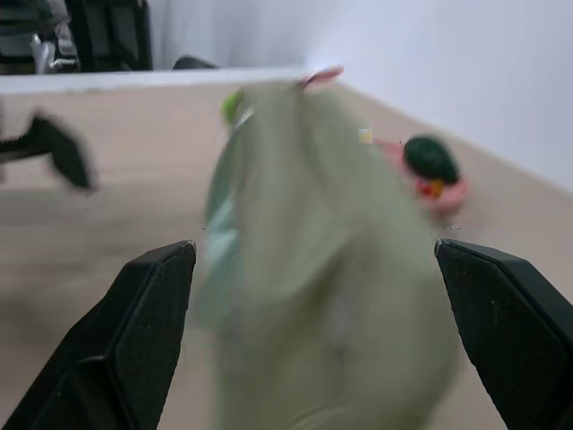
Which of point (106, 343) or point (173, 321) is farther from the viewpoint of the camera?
point (173, 321)

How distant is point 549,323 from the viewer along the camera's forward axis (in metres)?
0.061

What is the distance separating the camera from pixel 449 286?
9.5cm

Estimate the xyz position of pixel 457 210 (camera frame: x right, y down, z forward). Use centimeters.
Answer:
(21.5, -0.5, 42.9)

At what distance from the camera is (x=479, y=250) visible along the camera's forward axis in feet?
0.274

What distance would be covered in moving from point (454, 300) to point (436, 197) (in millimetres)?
377

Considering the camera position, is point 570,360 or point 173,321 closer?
point 570,360

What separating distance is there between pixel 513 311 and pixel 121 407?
7.6 centimetres

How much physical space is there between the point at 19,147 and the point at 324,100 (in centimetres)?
20.9

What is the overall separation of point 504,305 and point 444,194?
16.06 inches

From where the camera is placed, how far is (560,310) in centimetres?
6.3

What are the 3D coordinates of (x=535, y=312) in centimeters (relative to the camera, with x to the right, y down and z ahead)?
(4.7, 1.8, 6.4)

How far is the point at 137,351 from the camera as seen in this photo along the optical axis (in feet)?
0.211

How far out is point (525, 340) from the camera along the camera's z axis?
66 mm

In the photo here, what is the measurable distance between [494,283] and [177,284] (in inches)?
2.87

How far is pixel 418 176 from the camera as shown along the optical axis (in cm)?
47.6

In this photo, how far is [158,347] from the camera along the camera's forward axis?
0.240ft

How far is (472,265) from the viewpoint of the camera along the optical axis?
3.30 inches

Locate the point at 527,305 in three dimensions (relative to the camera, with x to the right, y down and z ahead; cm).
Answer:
(4.6, 1.7, 6.6)

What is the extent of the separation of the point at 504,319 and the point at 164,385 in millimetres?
74
